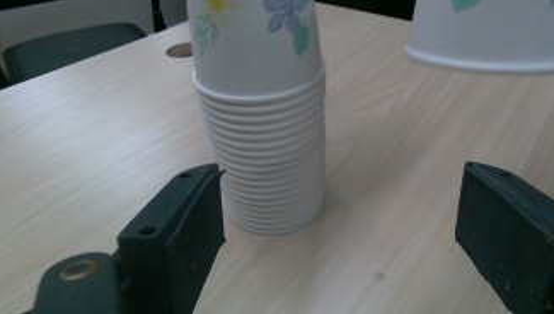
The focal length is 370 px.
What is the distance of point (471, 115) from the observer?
331 mm

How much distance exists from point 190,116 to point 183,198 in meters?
0.293

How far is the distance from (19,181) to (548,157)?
421mm

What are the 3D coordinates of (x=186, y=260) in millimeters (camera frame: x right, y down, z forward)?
(-19, 22, 78)

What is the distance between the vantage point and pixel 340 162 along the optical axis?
293mm

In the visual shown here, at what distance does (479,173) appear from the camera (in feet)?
0.290

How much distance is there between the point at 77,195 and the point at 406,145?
0.859ft

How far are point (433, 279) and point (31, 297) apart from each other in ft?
0.769

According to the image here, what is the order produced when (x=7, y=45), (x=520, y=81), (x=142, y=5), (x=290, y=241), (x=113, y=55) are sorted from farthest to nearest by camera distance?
1. (x=142, y=5)
2. (x=7, y=45)
3. (x=113, y=55)
4. (x=520, y=81)
5. (x=290, y=241)

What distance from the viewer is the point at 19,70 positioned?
3.504ft

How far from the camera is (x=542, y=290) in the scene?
0.064 metres

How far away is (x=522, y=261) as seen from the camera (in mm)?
70

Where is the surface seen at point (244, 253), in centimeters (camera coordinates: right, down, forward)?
(-2.0, 6.1, 23.4)

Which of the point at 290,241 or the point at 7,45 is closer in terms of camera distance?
the point at 290,241

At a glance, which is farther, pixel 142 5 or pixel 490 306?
pixel 142 5

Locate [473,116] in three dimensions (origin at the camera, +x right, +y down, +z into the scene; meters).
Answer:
(0.181, -0.037, 0.329)

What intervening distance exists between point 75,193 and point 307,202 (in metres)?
0.181

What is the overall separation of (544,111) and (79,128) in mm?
437

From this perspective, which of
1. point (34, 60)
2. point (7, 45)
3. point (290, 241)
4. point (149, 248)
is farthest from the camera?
point (7, 45)

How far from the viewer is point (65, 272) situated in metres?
0.066

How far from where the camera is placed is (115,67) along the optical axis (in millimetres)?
467

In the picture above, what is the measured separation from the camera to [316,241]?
23.5 cm

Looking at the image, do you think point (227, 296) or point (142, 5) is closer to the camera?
point (227, 296)
